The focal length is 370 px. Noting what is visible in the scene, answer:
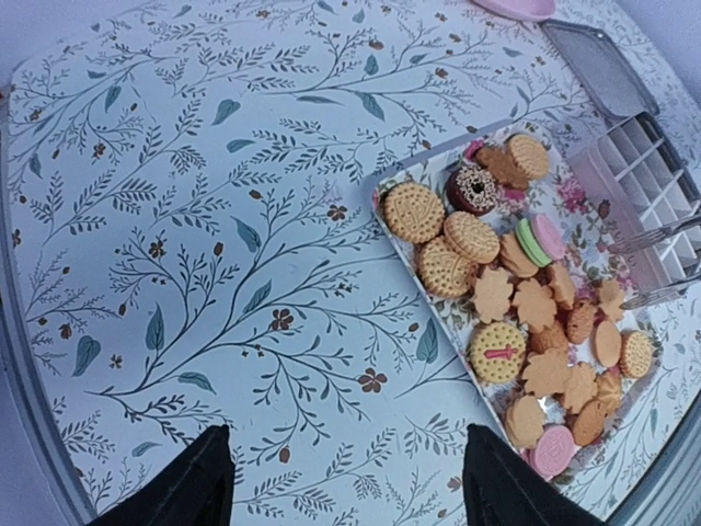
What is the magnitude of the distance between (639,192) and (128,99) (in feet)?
1.647

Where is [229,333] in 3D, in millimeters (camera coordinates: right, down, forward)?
(-80, 52, 242)

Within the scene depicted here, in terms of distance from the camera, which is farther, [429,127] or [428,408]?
[429,127]

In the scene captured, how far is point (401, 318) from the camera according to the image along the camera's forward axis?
0.266m

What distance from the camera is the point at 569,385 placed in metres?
0.253

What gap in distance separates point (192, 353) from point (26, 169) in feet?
0.772

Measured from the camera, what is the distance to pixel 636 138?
0.337 metres

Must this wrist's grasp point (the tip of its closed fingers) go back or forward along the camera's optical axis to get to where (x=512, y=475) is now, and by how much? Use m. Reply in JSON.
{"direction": "back", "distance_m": 0.029}

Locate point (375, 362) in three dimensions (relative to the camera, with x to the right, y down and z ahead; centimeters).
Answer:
(1.9, 7.3, 25.4)

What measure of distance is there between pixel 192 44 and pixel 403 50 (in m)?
0.218

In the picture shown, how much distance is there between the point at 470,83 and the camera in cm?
35.1

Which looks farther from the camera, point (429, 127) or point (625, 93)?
point (625, 93)

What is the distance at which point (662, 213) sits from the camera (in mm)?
306

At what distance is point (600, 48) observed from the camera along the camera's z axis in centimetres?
44.9

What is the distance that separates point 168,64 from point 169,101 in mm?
51

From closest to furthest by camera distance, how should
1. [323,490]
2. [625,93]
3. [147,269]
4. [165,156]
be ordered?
[323,490] → [147,269] → [165,156] → [625,93]

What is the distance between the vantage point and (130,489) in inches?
7.72

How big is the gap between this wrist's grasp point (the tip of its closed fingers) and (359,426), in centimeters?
15.8

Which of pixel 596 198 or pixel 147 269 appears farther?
pixel 596 198

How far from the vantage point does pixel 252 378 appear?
0.776 ft

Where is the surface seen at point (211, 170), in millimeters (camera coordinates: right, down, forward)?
(-106, -68, 275)

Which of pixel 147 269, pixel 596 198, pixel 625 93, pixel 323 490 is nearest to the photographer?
pixel 323 490

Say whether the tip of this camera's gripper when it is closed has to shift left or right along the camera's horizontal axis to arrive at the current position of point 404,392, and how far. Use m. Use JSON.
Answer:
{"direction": "right", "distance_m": 0.040}

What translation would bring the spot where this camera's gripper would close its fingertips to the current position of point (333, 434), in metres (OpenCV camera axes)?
(-0.010, 0.068, 0.140)

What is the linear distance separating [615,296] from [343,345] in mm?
257

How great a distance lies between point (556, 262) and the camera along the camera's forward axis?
28.4 cm

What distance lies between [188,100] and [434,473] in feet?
1.190
